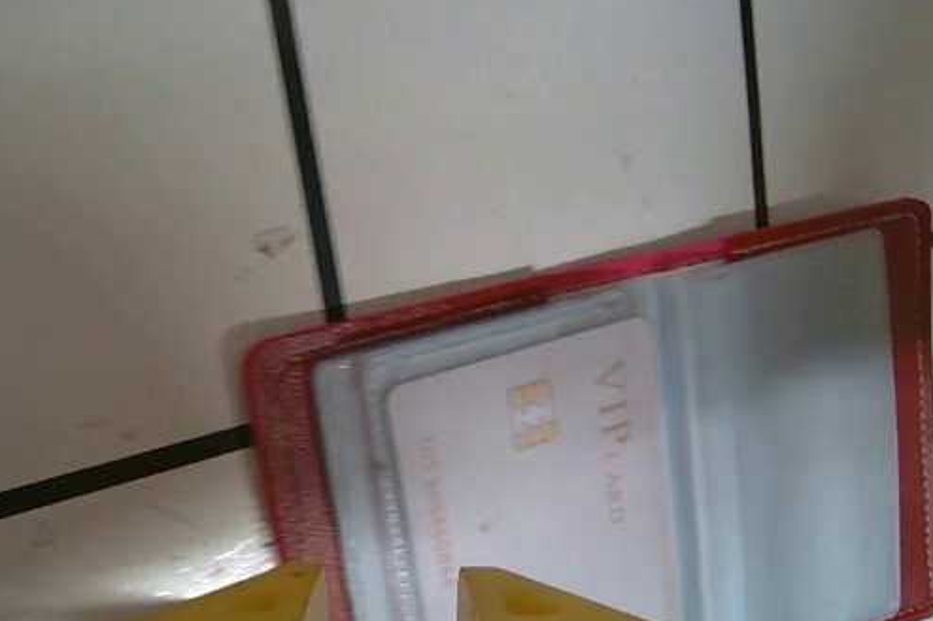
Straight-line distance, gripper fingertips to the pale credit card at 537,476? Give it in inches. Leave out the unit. 1.9
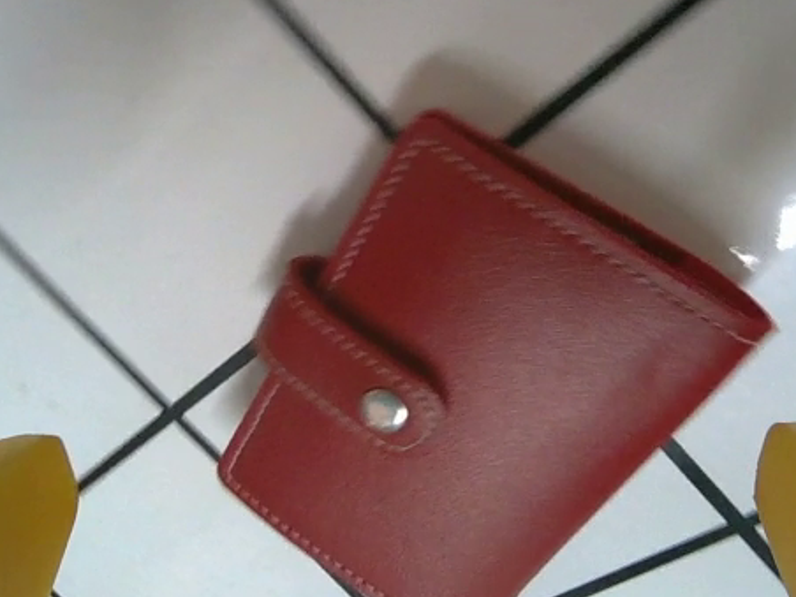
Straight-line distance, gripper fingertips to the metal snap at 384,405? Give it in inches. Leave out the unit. 1.8
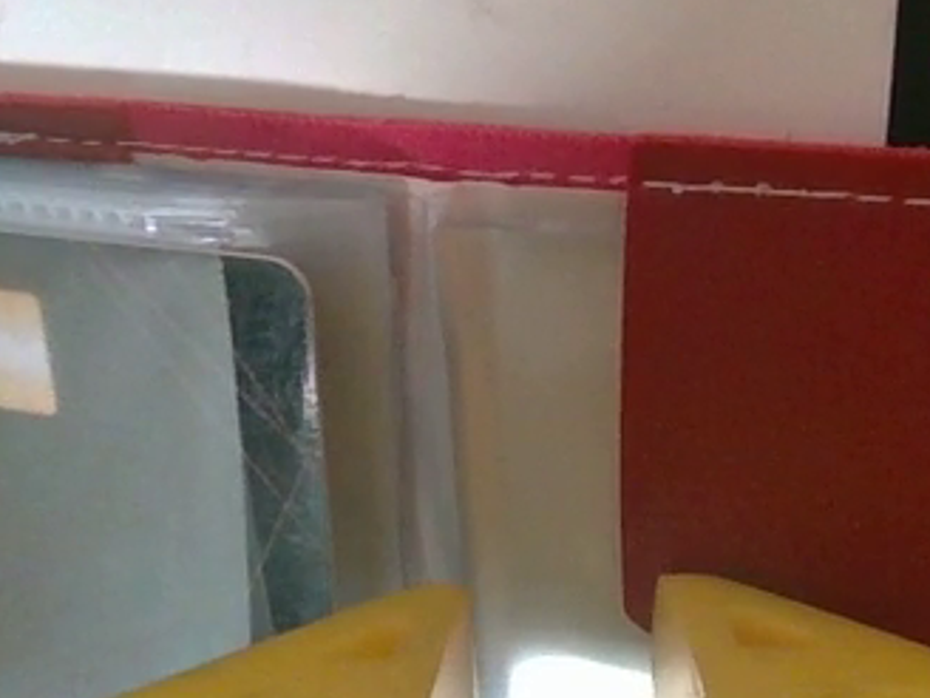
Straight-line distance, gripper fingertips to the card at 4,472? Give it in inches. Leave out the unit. 2.0
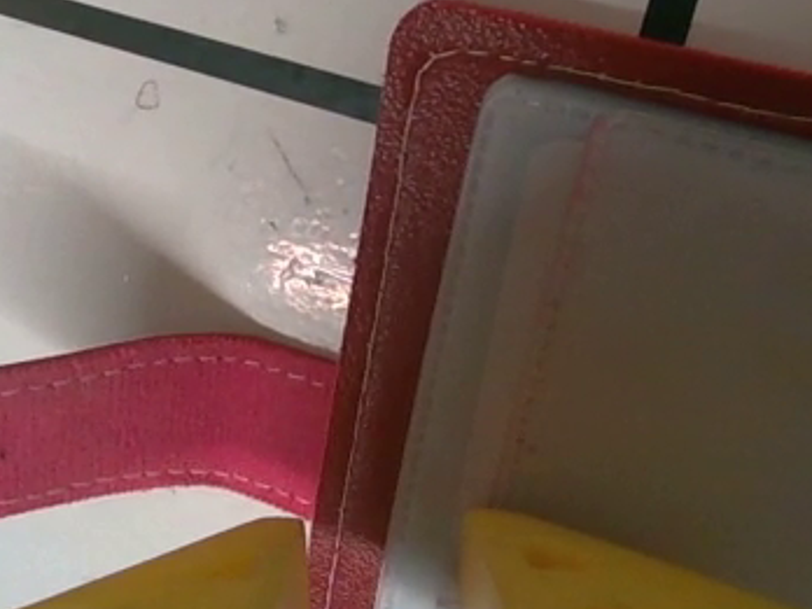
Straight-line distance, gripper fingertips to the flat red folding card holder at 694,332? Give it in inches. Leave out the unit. 1.5
